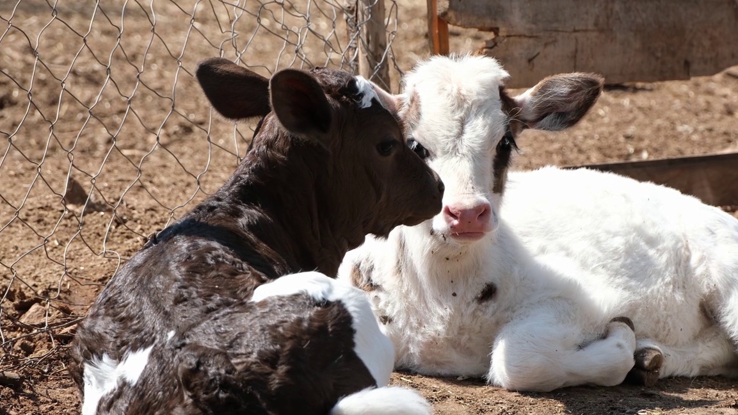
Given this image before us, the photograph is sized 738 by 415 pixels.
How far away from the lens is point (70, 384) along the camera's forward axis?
178 inches

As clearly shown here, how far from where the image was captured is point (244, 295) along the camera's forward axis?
3277mm

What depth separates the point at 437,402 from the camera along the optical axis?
4316mm

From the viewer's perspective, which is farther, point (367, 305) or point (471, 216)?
point (471, 216)

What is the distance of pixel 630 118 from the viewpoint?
9.55 metres

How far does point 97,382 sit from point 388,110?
1757mm

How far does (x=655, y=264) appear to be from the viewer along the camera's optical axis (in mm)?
5176

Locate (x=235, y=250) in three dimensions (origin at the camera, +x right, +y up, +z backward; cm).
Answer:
(-52, -17, -361)

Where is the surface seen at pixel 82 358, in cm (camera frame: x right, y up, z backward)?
(-104, -55, -333)

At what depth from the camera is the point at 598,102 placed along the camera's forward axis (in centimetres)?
1006

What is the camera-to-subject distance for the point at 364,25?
6207 millimetres

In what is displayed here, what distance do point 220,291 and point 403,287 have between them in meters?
1.75

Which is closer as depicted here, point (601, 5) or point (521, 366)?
point (521, 366)

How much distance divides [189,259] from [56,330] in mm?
1763

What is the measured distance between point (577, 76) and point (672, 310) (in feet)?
4.58

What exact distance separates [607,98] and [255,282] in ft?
25.2

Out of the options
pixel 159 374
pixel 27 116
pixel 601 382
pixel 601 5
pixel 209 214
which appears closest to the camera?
pixel 159 374

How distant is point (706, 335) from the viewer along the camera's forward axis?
5279 millimetres

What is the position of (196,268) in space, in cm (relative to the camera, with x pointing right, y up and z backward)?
(-64, -23, -340)

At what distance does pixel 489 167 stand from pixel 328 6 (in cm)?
686

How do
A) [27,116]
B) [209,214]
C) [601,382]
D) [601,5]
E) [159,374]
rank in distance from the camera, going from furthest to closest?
[27,116] → [601,5] → [601,382] → [209,214] → [159,374]

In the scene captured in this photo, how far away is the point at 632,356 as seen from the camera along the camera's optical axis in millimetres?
4658
